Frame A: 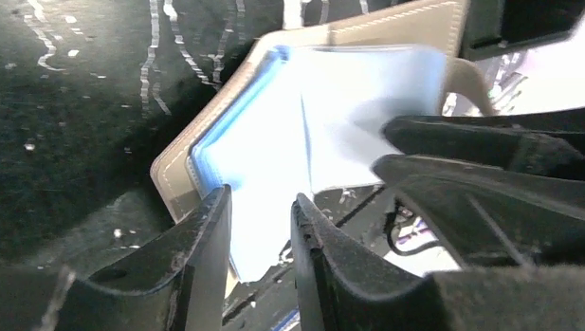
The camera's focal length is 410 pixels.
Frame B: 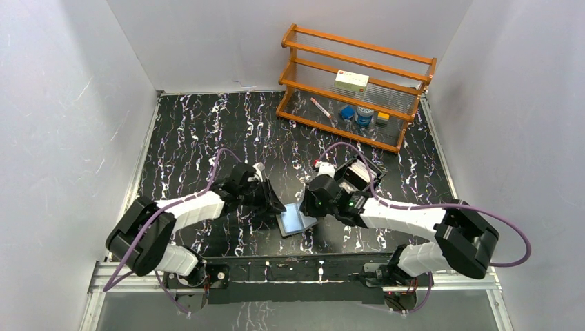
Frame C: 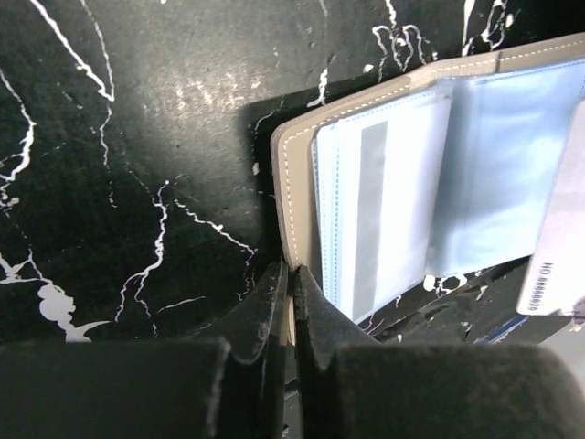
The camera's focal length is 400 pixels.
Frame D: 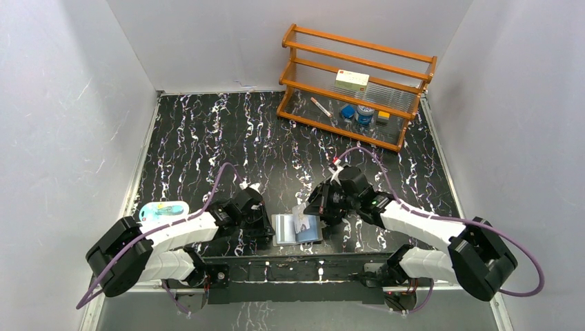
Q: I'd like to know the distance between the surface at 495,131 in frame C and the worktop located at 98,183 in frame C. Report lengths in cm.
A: 14.3
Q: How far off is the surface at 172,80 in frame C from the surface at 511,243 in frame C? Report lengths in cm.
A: 16.5
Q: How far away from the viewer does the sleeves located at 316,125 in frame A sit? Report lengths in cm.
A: 18.1
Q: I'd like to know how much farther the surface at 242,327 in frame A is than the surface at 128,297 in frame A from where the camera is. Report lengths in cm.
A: 24.8
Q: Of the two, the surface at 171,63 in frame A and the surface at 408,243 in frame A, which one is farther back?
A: surface at 408,243 in frame A
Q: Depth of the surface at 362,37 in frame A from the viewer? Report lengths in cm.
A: 16.6
